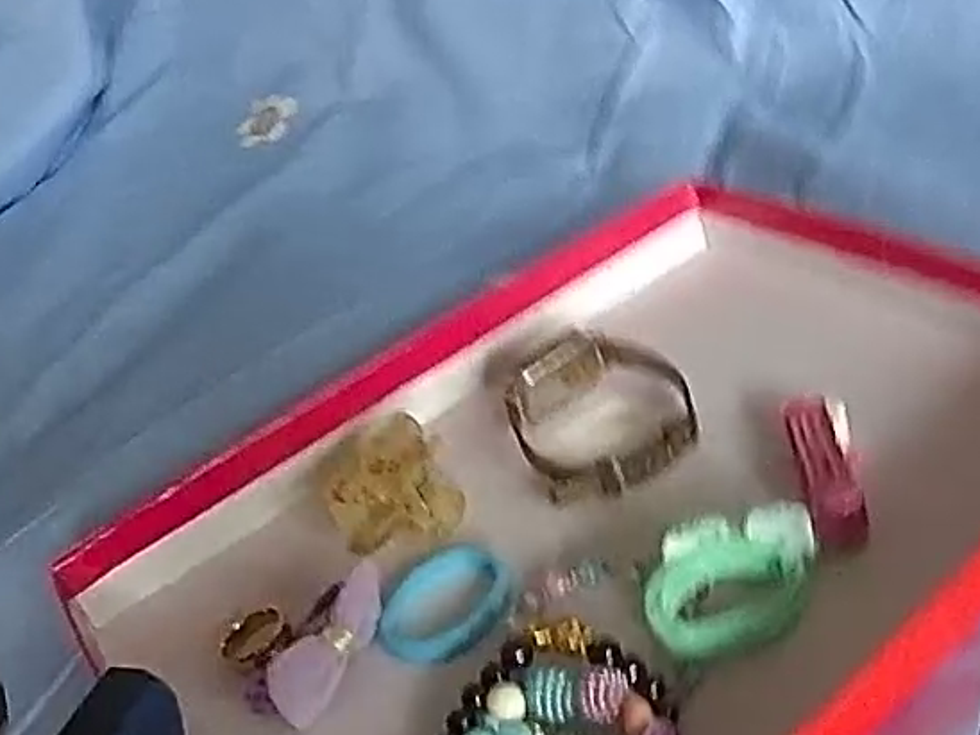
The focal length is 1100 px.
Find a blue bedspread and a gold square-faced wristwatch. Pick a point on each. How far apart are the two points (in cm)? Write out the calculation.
Blue bedspread: at (36, 34), depth ≈ 78.5 cm
Gold square-faced wristwatch: at (573, 365), depth ≈ 36.8 cm
Gap in the image plane ≈ 51.3 cm
Depth gap = 78.5 - 36.8 = 41.7 cm
Total distance = √(gap in the image plane² + depth gap²) = √(51.3² + 41.7²) = 66.1 cm
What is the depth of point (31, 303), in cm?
59.8
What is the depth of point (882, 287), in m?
0.379
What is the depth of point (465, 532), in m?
0.333
